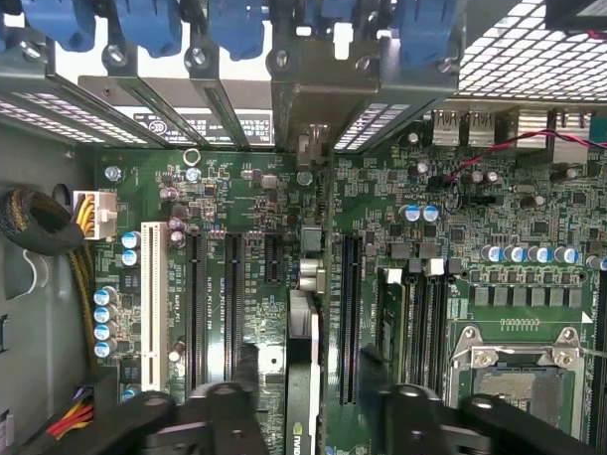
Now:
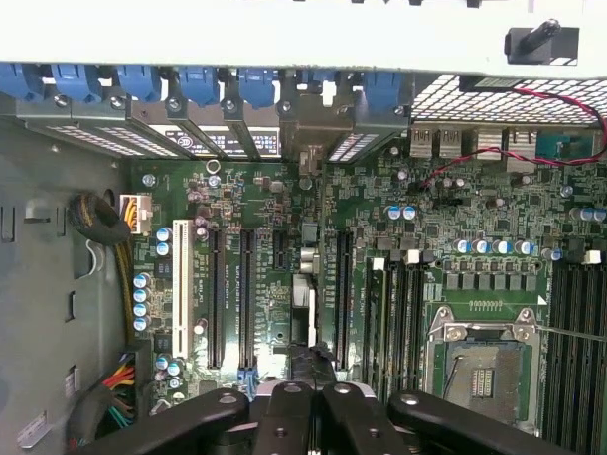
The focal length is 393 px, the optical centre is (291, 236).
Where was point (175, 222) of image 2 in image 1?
[144, 224]
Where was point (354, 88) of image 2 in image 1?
[378, 34]
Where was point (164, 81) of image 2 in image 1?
[100, 20]
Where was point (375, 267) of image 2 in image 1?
[390, 280]
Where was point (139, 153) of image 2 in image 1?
[98, 139]
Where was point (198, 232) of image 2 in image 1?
[172, 237]
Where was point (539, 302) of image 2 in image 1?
[584, 320]
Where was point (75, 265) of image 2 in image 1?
[8, 281]
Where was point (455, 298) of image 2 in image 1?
[484, 316]
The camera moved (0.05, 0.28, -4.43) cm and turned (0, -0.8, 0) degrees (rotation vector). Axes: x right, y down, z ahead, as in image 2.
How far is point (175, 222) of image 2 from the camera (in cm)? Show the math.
In image 1: (144, 224)
Lens distortion: small
Corrected for the turn = (144, 224) rotated by (0, 0.8, 0) degrees = (150, 224)
Shift in x = 150 − 175 = -25 px
Pixels from centre = 150 − 291 = -141 px
Depth = (focal length × move right − pixels from centre × move ahead) ÷ shift = (393 × 0.05 − (-141) × (-4.43)) ÷ (-25) = (19.65 − 624.63) ÷ (-25) = -604.98 ÷ (-25) = 24.2 cm
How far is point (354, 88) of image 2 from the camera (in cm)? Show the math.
In image 1: (378, 34)
Lens distortion: small
Corrected for the turn = (378, 34) rotated by (0, 0.8, 0) degrees = (384, 33)
Shift in y = 33 − 88 = -55 px
Pixels from centre = 33 − 236 = -203 px
Depth = (focal length × move down − pixels from centre × move ahead) ÷ shift = (393 × 0.28 − (-203) × (-4.43)) ÷ (-55) = (110.04 − 899.29) ÷ (-55) = -789.25 ÷ (-55) = 14.3 cm
